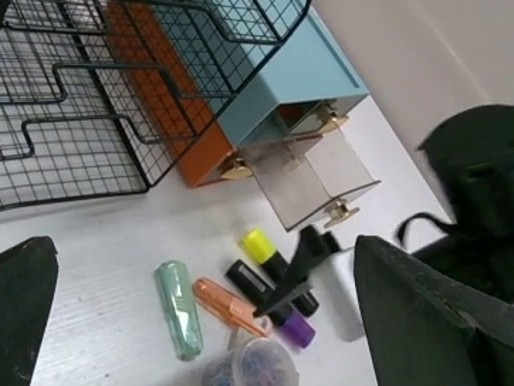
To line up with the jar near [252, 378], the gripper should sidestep right.
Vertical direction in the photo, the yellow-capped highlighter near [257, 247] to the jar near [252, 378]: down.
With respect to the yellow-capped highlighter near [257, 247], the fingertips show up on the left side of the frame.
